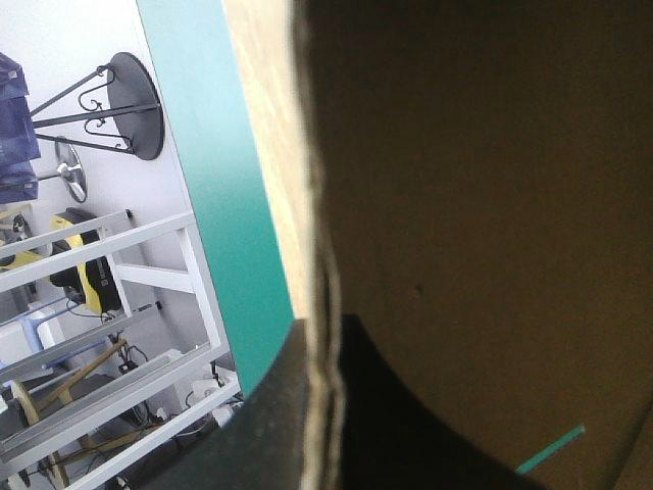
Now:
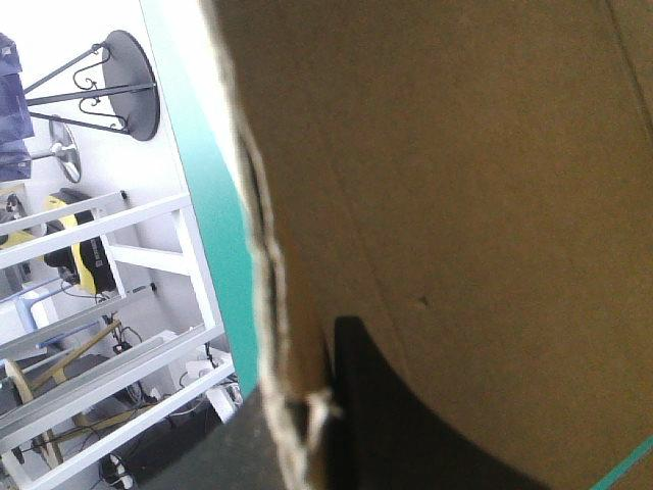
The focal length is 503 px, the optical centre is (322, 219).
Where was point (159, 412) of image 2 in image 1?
[166, 433]
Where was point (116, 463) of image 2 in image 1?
[123, 485]
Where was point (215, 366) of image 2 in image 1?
[221, 385]
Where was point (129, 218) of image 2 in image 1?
[134, 238]
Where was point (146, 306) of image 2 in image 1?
[152, 325]
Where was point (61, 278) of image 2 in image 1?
[67, 297]
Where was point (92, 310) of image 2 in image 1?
[98, 330]
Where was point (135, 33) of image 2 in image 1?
[138, 54]
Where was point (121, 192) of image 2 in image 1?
[127, 211]
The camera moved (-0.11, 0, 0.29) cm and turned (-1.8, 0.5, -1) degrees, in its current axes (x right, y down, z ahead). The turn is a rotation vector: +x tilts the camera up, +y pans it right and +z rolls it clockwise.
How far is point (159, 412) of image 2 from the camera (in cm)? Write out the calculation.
Match in image 1: (166, 433)
Lens distortion: small
Without the rotation = (166, 433) rotated by (1.8, -0.5, 1) degrees = (160, 412)
Shift in x = 160 - 159 = 1 px, too small to triangulate
Depth by eye ≈ 168.6 cm
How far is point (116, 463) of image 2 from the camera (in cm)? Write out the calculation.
Match in image 1: (123, 485)
Lens distortion: small
Without the rotation = (123, 485) rotated by (1.8, -0.5, 1) degrees = (117, 463)
Shift in x = 117 - 116 = 1 px, too small to triangulate
Depth by eye ≈ 168.0 cm
